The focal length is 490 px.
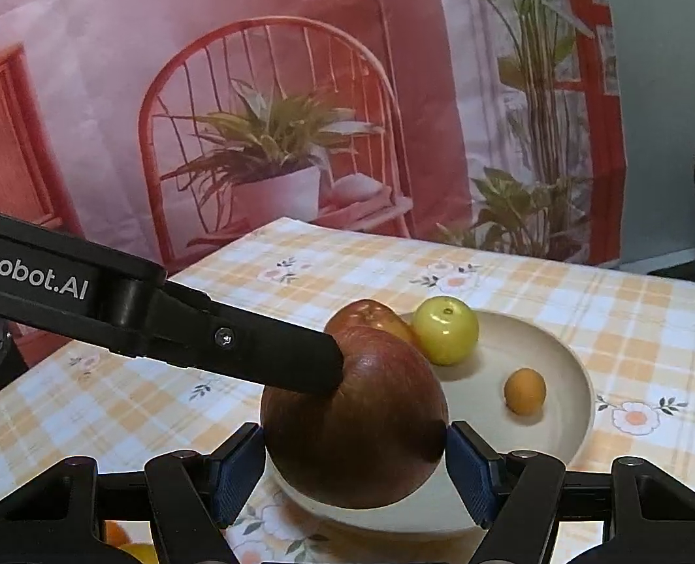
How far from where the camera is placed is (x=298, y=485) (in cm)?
13.6

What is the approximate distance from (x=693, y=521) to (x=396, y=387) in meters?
0.09

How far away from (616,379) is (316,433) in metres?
0.25

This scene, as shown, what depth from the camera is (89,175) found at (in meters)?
0.66

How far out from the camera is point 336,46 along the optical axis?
69.3cm

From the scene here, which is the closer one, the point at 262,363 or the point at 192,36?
the point at 262,363

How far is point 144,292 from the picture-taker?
0.291ft

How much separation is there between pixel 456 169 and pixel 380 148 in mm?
147

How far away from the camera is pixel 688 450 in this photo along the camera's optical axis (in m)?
0.21

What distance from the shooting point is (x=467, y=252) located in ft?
1.67

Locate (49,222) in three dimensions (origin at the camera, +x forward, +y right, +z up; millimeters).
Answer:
(660, -467, 101)

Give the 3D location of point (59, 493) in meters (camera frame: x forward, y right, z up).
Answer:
(0.070, -0.052, -0.037)

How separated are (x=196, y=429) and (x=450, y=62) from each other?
2.267 ft

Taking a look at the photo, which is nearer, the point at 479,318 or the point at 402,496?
the point at 402,496

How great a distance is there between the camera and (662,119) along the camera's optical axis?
3.784 ft

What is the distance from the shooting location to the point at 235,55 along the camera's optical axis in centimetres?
65.8

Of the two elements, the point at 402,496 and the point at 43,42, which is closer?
the point at 402,496
